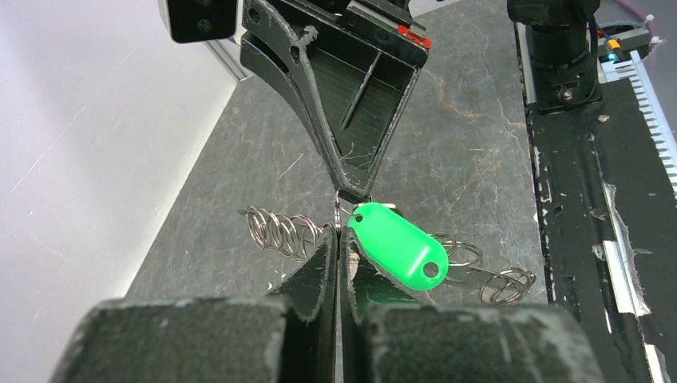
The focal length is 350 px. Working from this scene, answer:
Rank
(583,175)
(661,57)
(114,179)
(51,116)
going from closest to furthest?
(583,175), (661,57), (51,116), (114,179)

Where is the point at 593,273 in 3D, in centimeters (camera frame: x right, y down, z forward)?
(23.6, 7.6, 32.3)

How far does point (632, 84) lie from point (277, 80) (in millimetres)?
446

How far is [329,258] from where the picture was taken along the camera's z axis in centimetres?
10.9

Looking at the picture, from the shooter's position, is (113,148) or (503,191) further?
(113,148)

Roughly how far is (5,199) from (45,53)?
0.27 m

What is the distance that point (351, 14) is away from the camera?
0.18m

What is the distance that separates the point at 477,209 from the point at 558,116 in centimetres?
16.4

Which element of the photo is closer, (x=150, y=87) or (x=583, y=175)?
(x=583, y=175)

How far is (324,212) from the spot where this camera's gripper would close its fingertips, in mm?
384

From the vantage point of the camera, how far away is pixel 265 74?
0.20 m

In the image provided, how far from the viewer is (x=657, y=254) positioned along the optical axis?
12.06 inches

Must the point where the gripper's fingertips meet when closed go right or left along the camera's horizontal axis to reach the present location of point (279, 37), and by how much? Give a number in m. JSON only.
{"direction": "left", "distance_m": 0.032}

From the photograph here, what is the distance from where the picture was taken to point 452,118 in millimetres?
519

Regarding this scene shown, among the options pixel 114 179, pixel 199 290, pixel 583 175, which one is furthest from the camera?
pixel 114 179

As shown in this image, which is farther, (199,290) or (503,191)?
(199,290)

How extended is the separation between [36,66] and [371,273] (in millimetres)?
785

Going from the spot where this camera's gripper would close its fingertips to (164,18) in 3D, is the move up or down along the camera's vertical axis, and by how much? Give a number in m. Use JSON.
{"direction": "up", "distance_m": 0.125}

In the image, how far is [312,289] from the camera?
85mm

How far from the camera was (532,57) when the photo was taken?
0.49 meters

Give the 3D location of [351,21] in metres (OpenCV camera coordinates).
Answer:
(0.004, -0.090, 0.180)

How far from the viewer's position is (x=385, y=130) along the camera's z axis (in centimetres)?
17.6

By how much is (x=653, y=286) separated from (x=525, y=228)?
0.11 meters

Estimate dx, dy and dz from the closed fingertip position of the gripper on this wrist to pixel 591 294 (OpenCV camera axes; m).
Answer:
(0.231, 0.075, 0.166)

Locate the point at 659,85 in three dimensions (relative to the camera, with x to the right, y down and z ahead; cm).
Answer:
(36.5, -12.4, 39.6)

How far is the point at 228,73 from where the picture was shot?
0.99 m

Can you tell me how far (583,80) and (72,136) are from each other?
0.84 m
